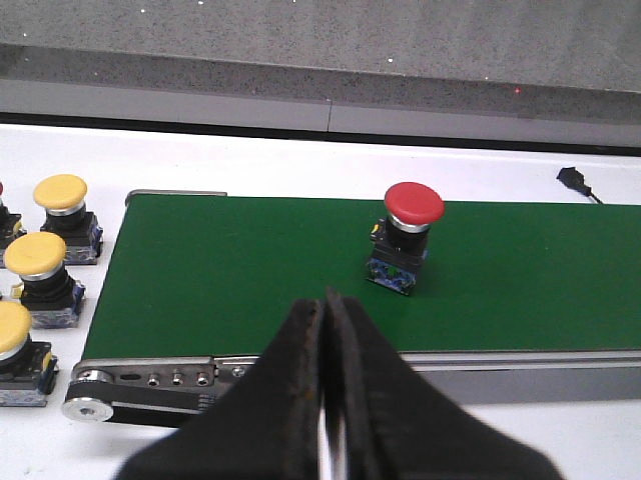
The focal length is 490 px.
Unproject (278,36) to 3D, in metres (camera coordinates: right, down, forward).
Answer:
(-0.050, -0.214, 0.580)

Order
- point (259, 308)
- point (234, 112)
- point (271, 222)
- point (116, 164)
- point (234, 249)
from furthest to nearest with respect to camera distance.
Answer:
point (234, 112) > point (116, 164) > point (271, 222) > point (234, 249) > point (259, 308)

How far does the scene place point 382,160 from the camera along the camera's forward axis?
0.58 metres

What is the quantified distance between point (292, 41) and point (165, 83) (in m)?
0.15

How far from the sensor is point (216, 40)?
55.3cm

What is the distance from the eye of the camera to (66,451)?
317 millimetres

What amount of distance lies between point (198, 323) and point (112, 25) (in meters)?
0.40

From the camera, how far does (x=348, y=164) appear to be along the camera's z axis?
0.57m

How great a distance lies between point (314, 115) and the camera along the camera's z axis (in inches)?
22.93

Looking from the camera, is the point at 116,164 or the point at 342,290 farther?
the point at 116,164

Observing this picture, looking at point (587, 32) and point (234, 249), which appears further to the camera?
point (587, 32)

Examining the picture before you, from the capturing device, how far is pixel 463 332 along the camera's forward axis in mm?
332

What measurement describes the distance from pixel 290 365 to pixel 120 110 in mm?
552

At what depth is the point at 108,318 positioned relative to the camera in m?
0.31

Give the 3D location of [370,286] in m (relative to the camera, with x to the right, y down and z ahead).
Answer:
(0.035, 0.049, 0.352)

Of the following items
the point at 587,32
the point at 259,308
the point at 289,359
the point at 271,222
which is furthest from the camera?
the point at 587,32

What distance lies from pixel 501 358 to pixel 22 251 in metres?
0.33

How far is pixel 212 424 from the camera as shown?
0.213ft

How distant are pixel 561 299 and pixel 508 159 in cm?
28.9

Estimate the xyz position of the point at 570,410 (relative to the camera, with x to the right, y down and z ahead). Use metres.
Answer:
(0.187, 0.145, 0.373)

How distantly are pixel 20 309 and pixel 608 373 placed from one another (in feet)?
1.29

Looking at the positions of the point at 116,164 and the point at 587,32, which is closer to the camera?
the point at 116,164

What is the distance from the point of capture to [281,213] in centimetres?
40.0
